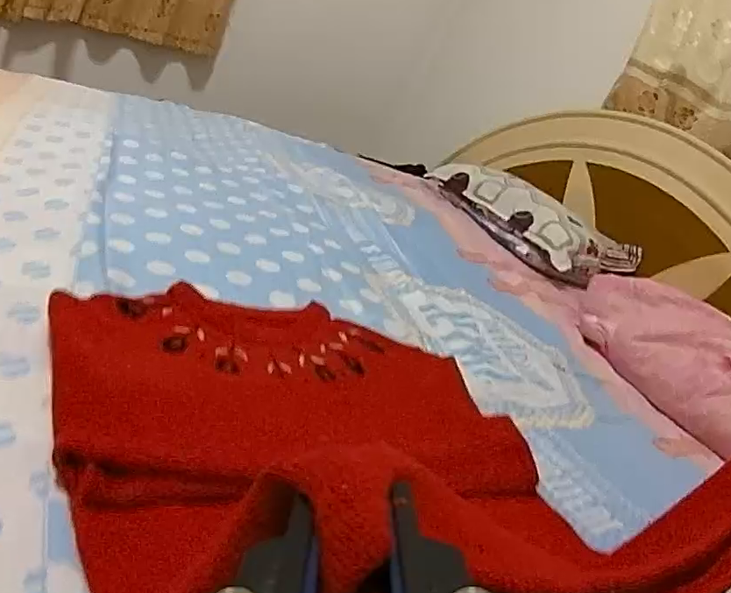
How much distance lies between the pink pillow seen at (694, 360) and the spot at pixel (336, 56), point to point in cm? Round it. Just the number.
197
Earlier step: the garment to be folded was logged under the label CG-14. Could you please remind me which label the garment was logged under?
The garment was logged under the label CG-14.
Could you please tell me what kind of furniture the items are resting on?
The items are resting on a bed.
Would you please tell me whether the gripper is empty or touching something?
Touching red fabric
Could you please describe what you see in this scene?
A red knitted garment with a decorated neckline lies in front of the camera, with the dark tips of a gripper at its lower part. Beneath it is a blue, white and pink patterned sheet with polka dots. Further back are a pink item, a white patterned pillow-like item, a curved headboard, pale walls and parts of two curtains.
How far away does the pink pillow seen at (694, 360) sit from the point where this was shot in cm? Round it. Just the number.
82
